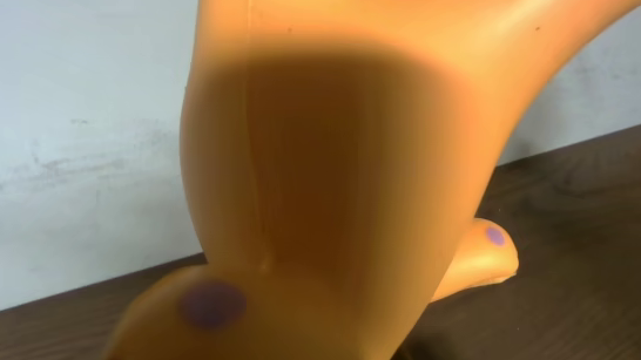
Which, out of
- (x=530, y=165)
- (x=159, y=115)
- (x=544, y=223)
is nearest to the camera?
(x=159, y=115)

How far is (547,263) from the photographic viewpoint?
46.5 cm

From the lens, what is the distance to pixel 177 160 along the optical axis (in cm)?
31.7

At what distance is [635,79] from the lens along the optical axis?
1.974 ft

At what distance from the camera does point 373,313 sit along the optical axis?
0.077 m

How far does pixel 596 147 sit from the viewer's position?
67.2cm

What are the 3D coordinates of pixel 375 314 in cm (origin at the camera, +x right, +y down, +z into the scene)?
(1.1, 2.7, 7.7)

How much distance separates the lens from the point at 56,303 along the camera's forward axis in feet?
1.169

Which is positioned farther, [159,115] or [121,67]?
[159,115]

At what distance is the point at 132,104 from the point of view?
26.9 centimetres

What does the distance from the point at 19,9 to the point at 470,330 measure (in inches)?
17.47

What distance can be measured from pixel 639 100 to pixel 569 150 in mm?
163

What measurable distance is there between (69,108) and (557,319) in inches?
19.49

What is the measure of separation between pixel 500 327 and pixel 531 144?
1.078 ft

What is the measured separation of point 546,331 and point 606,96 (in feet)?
1.371

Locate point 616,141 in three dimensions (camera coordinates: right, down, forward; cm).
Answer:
(55.3, -7.2, 69.6)

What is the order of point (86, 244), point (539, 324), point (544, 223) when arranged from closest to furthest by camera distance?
point (86, 244), point (539, 324), point (544, 223)

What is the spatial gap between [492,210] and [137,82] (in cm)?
46.2

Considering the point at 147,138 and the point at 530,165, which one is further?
the point at 530,165

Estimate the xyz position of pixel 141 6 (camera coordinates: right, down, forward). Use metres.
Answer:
(-0.109, -0.106, 0.231)

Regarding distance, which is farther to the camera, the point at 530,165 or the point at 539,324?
the point at 530,165

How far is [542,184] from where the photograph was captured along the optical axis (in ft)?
1.897

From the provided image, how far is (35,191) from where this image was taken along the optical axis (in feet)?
0.925
